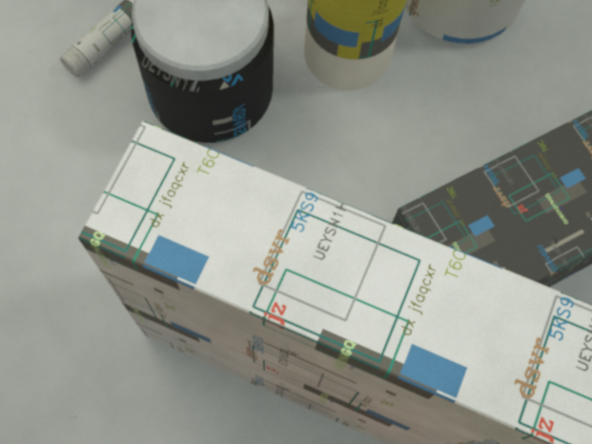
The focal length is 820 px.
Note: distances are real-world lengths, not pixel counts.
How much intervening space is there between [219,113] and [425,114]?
0.473 feet

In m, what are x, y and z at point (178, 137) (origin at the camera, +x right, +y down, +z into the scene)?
(-0.048, -0.035, 0.333)

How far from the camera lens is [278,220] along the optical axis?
0.32 m

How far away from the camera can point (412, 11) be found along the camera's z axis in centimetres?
56.3

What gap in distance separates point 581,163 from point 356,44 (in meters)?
0.15

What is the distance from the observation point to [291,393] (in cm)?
45.5

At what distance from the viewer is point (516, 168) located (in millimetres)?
458

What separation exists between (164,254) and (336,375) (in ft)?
0.31

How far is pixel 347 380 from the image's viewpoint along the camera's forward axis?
0.35 meters

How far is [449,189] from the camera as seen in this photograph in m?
0.45

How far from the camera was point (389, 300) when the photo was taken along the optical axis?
1.026 feet

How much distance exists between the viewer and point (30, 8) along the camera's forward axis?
0.57 metres

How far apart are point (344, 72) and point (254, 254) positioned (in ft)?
0.81

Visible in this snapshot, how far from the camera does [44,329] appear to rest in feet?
1.61

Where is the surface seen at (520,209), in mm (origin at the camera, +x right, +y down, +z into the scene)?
(123, -7, 450)

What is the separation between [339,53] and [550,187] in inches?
6.05

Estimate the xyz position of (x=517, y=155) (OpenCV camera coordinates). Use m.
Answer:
(0.124, -0.037, 0.460)

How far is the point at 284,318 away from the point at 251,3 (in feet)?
0.74
